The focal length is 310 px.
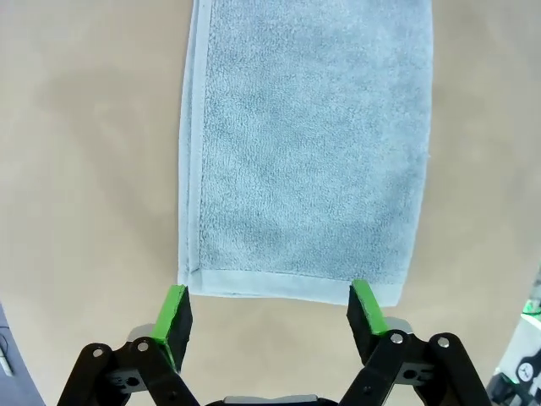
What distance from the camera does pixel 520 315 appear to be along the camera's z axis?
282mm

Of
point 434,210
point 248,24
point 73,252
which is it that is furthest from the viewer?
point 434,210

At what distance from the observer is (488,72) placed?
0.198 metres

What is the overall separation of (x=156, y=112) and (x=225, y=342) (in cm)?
18.0

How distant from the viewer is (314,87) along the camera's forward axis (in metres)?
0.187

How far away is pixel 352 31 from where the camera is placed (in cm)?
17.9

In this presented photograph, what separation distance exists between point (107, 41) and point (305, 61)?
0.437 ft

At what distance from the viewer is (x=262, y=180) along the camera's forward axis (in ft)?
0.655

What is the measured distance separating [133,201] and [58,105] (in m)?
0.090

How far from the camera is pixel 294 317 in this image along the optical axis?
232 millimetres

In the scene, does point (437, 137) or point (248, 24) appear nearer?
point (248, 24)

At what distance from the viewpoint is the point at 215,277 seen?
0.214 m

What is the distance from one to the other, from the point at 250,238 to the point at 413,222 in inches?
5.00

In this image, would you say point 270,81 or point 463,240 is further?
point 463,240

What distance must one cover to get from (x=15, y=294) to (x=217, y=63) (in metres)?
0.259

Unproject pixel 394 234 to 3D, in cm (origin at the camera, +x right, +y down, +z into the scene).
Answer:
(9.6, 2.0, 22.3)

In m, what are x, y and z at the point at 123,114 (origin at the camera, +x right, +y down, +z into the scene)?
(-0.095, -0.061, 0.178)

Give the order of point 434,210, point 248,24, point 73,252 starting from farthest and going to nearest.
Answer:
1. point 434,210
2. point 73,252
3. point 248,24

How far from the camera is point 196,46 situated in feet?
0.565

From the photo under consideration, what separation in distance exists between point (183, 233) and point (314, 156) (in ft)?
0.334

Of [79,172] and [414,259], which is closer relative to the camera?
[79,172]

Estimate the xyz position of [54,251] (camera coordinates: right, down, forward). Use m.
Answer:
(-0.166, 0.033, 0.195)

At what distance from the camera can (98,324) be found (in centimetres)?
21.5
